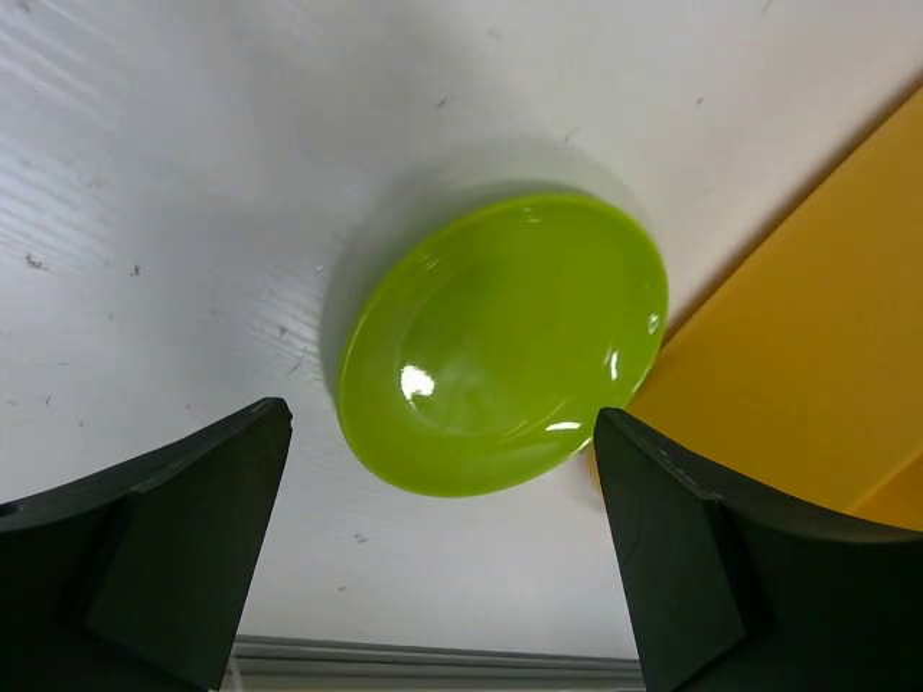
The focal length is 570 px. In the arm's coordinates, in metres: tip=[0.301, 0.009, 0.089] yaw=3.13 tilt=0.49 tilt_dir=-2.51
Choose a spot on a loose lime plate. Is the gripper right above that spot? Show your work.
Loose lime plate: at (505, 346)
Going straight down, the gripper lands at: (370, 299)
Gap right in the picture ≈ 0.057 m
Gap up in the picture ≈ -0.038 m
Picture right, in the arm's axes = (cos(yaw), sin(yaw)) = (cos(3.13), sin(3.13)) = (-1.000, 0.012)
Picture up, in the arm's axes = (-sin(yaw), cos(yaw)) = (-0.012, -1.000)
Move = gap right × picture right + gap up × picture up = 0.057 × (-1.000, 0.012) + (-0.038) × (-0.012, -1.000) = (-0.057, 0.039) m
Goal = tip + move = (0.301, 0.009) + (-0.057, 0.039) = (0.244, 0.048) m
Length of the move = √((-0.057)² + 0.039²) = 0.069 m
Lined up (within 0.02 m)? 0.069 ≥ 0.02, so no
